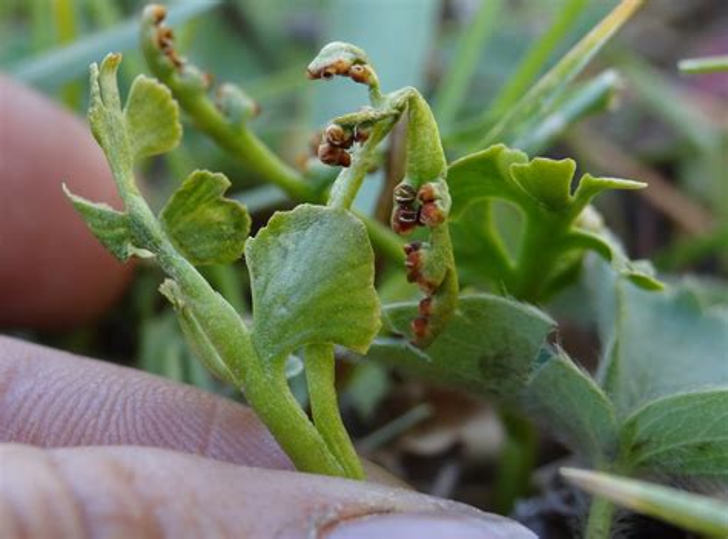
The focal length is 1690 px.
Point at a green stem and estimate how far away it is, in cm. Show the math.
Pixel: (231, 344)
Opposite edges: (117, 169), (326, 473)
Size in the image = √((326 − 117)² + (473 − 169)²) = 369 px
Physical size ≈ 2.6 cm
Depth = focal length × physical size / size in the image = 1690 × 2.6 / 369 = 11.9 cm
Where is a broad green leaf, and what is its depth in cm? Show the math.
Pixel: (541, 221)
Opposite edges: (449, 183), (661, 284)
Size in the image = √((661 − 449)² + (284 − 183)²) = 235 px
Physical size ≈ 1.9 cm
Depth = focal length × physical size / size in the image = 1690 × 1.9 / 235 = 13.7 cm
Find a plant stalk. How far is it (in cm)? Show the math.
Pixel: (329, 407)
Opposite edges: (311, 344), (350, 478)
Size in the image = √((350 − 311)² + (478 − 344)²) = 140 px
Physical size ≈ 1.0 cm
Depth = focal length × physical size / size in the image = 1690 × 1.0 / 140 = 12.1 cm
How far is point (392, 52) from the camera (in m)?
0.207
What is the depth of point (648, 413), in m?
0.128
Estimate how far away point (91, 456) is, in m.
0.119
